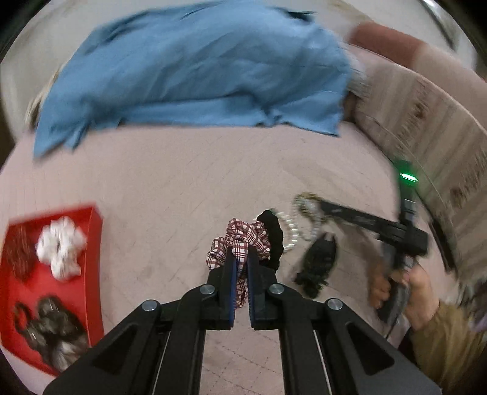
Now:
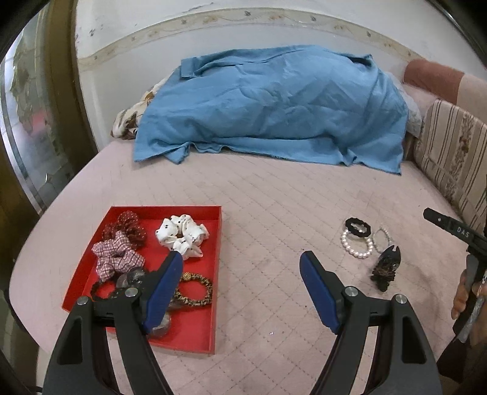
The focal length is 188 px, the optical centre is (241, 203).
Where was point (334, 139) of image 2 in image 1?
[253, 96]
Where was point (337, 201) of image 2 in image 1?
[249, 173]
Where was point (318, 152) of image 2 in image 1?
[231, 113]
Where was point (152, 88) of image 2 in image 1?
[59, 67]
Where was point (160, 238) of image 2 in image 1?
[41, 257]
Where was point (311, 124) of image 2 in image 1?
[223, 81]
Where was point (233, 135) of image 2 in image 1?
[132, 104]
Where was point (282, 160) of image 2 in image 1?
[184, 127]
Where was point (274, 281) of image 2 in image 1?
[162, 296]
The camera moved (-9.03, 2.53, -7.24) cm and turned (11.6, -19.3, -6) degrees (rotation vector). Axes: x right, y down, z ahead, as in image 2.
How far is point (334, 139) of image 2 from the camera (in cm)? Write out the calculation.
Match in image 1: (253, 96)
Lens distortion: too large to triangulate
Depth ≈ 54.1 cm
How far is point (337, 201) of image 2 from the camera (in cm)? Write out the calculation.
Match in image 1: (249, 173)
Lens distortion: too large to triangulate
Depth ≈ 38.8 cm
